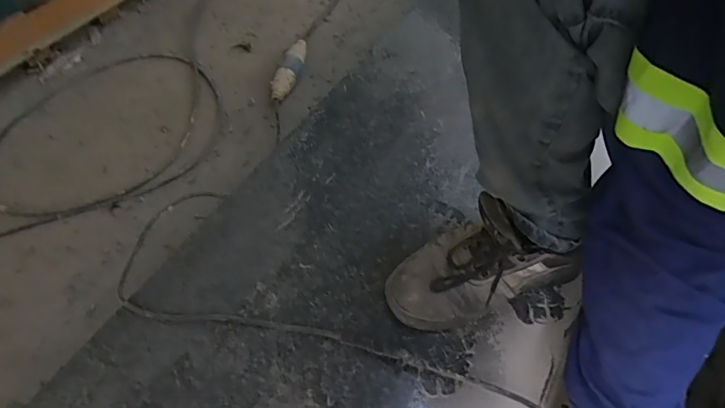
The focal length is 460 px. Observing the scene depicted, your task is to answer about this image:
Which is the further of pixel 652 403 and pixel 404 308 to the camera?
pixel 404 308

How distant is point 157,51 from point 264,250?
0.636 m

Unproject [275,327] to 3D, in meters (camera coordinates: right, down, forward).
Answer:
(-0.107, 0.152, 0.565)

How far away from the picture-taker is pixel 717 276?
0.329 m

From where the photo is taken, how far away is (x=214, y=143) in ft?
3.035

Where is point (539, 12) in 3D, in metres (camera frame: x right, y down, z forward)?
(0.109, -0.118, 0.284)

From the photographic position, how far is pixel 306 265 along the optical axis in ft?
2.038

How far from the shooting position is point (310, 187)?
2.251 feet

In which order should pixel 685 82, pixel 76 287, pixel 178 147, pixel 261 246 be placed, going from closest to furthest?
pixel 685 82
pixel 261 246
pixel 76 287
pixel 178 147

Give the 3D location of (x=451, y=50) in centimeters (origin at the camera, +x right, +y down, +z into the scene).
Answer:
(17.0, -29.6, 88.9)

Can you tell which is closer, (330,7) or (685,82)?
(685,82)

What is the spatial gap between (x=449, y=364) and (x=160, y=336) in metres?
0.350

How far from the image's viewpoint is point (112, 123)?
34.91 inches

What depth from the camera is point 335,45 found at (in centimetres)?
111.7

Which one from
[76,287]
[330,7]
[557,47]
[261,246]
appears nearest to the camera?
[557,47]

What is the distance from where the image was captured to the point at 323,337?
1.846 feet

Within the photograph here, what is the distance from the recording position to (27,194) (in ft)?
2.676

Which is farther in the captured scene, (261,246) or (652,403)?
(261,246)

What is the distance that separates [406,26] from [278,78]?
0.284 metres

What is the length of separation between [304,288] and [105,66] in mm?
753

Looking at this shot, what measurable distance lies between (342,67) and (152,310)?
70.5cm

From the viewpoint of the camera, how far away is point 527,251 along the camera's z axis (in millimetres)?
512
